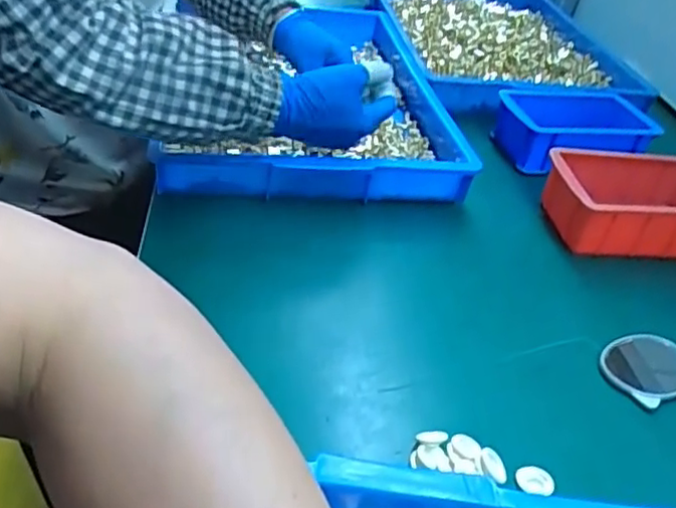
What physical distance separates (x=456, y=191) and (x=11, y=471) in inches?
36.95

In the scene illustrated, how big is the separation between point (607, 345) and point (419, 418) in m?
0.16

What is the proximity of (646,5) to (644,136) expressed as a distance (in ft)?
2.38

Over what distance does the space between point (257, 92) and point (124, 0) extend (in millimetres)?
115

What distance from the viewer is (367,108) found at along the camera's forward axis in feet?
1.86

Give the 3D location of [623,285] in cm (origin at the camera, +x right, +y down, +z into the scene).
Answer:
(23.0, 2.5, 55.1)

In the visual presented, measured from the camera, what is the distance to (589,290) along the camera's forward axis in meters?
0.54

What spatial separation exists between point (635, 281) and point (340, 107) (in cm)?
28.1

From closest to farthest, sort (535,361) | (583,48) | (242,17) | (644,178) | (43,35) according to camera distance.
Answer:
(43,35) < (535,361) < (644,178) < (242,17) < (583,48)

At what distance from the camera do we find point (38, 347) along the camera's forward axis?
0.621 ft

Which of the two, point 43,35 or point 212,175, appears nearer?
point 43,35

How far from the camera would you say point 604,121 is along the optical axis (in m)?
0.72

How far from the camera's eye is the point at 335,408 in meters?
0.41

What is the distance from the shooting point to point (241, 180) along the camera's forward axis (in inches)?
22.74

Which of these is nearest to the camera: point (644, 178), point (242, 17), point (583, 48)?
point (644, 178)

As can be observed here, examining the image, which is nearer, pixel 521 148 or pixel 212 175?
pixel 212 175

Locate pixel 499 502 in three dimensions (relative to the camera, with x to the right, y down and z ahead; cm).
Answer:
(7.6, 11.6, 31.8)

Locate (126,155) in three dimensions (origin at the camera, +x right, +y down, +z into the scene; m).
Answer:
(-0.211, -0.098, 0.657)

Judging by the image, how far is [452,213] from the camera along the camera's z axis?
1.970 ft

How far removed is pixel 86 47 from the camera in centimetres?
42.7

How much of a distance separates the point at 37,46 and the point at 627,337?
0.44 meters

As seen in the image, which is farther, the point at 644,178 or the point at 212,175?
the point at 644,178

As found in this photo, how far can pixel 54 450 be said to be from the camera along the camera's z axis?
0.639 ft
